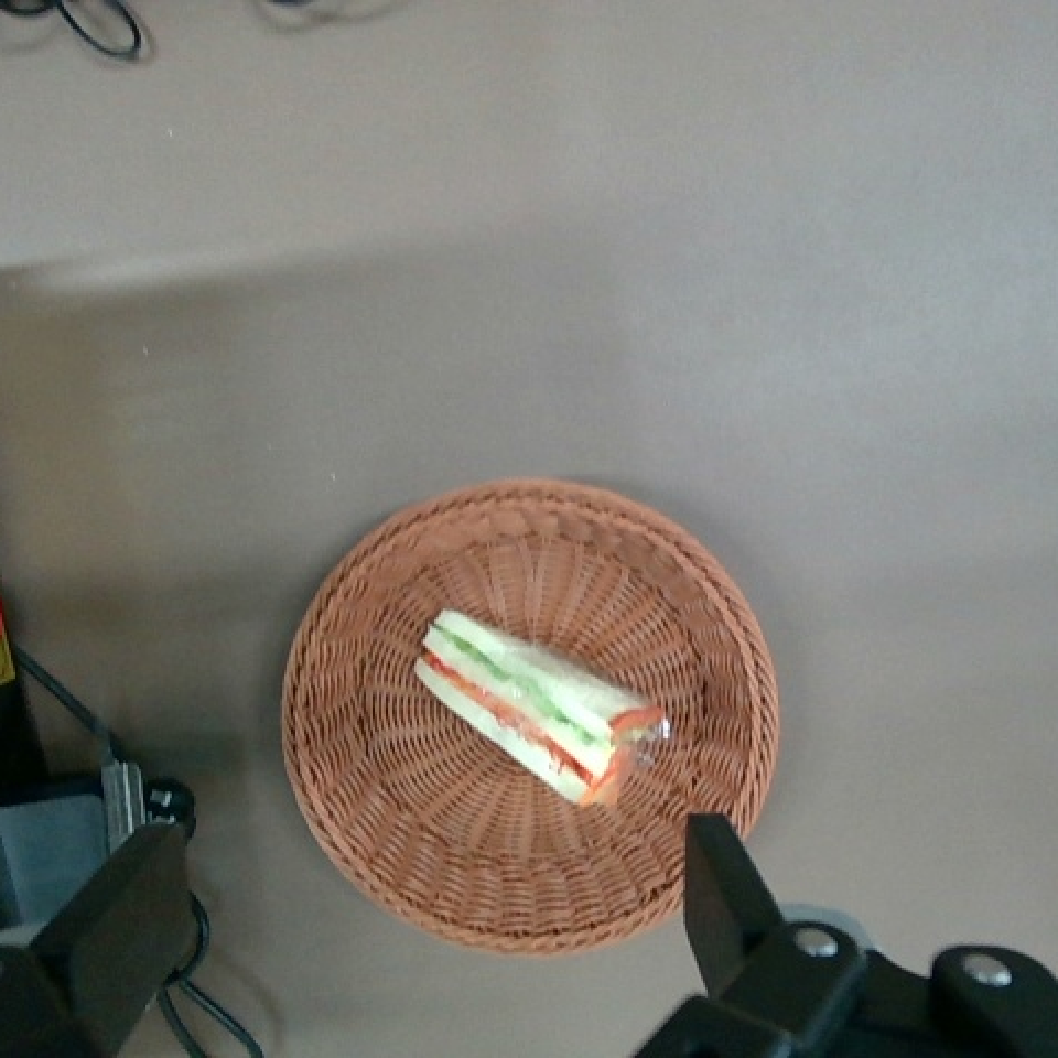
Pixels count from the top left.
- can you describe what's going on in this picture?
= a wrapped sandwich is lying in a round wicker basket on a plain greyish surface. black gripper fingers reach in from the bottom corners, and some dark cables and equipment sit along the left side.
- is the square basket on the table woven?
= it's woven, but the basket is round rather than square.
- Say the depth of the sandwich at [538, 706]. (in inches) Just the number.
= 18.1
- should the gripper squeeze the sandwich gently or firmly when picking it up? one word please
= gently
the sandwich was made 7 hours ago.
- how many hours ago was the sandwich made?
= it was made 7 hours ago.
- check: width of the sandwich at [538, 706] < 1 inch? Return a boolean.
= false
